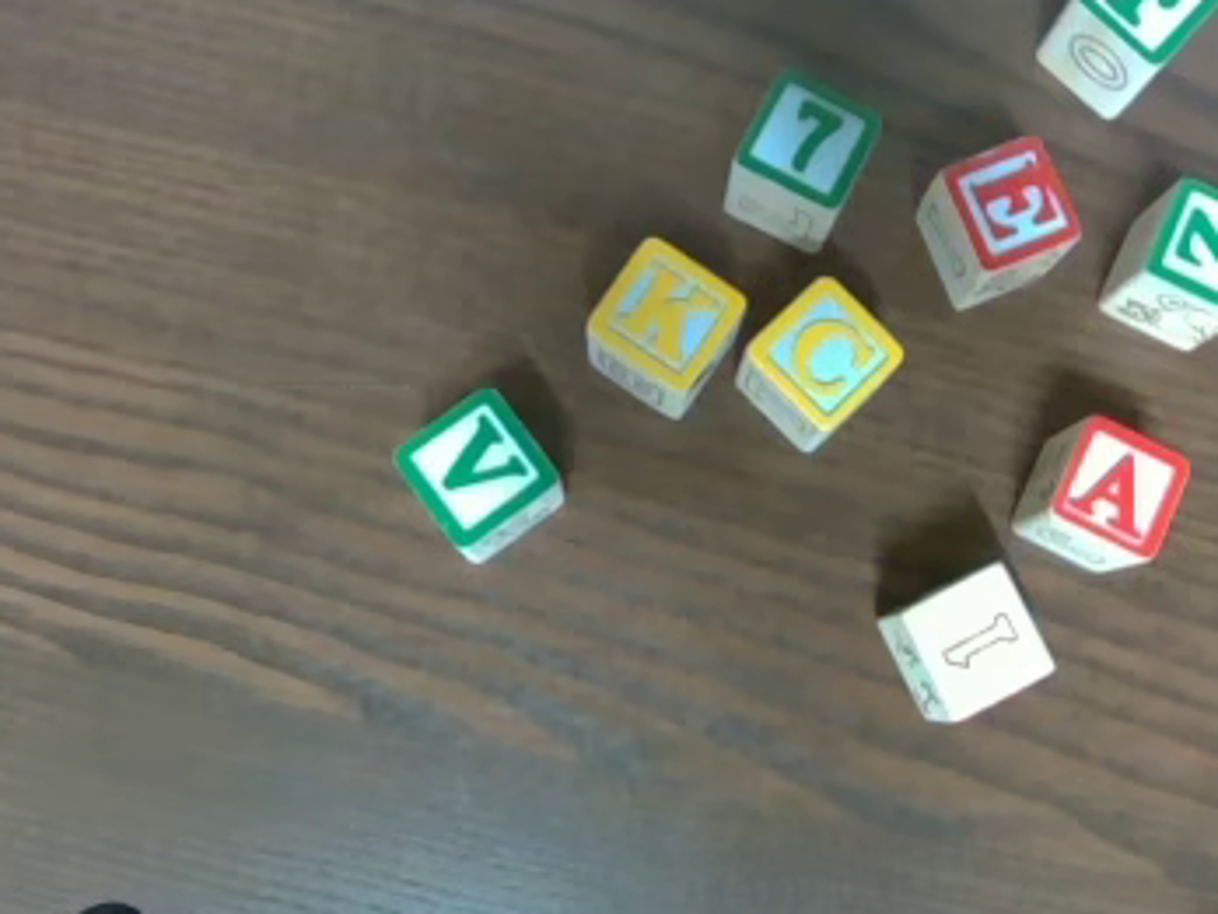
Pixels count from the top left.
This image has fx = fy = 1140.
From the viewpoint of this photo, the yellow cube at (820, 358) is 28.3 cm away.
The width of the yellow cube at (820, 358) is 3.7 cm.
